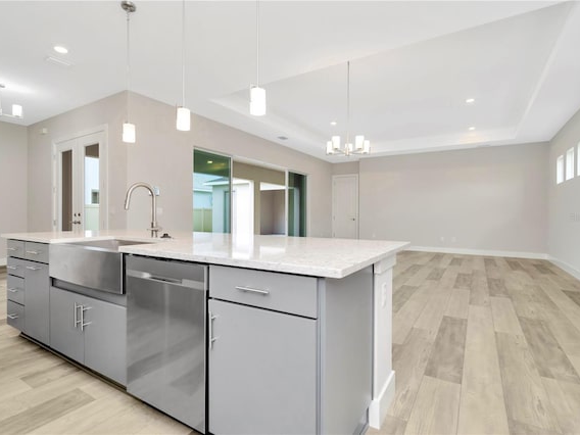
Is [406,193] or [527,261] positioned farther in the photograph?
[406,193]

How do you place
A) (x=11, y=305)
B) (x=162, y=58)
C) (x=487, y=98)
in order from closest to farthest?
(x=11, y=305) < (x=162, y=58) < (x=487, y=98)

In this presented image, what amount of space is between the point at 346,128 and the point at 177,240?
19.3 ft

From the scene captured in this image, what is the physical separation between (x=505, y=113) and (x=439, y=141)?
1797 millimetres

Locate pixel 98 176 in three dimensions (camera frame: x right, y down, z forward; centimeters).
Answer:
(-294, -63, 453)

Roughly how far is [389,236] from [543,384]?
734cm

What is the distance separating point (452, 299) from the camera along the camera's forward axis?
380 cm

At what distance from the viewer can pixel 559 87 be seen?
405 centimetres

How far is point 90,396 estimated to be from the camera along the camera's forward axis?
1.72 metres

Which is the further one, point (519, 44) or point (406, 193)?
point (406, 193)

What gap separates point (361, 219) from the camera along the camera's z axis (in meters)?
9.58

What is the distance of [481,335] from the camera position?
2723 mm

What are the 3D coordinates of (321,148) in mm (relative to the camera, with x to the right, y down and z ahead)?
(807, -1812, 7978)

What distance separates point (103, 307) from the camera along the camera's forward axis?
69.5 inches

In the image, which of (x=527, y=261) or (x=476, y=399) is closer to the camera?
(x=476, y=399)

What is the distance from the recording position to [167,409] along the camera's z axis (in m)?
1.47

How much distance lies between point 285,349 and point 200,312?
16.9 inches

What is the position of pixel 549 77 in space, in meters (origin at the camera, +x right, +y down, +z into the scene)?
(3.13, -1.70, 3.77)

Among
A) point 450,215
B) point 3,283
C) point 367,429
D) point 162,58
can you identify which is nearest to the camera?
point 367,429

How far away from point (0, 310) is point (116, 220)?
5.23ft

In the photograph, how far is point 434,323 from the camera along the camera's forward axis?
3.01 meters

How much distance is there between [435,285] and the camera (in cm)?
454

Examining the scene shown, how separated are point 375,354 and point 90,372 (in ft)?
6.06
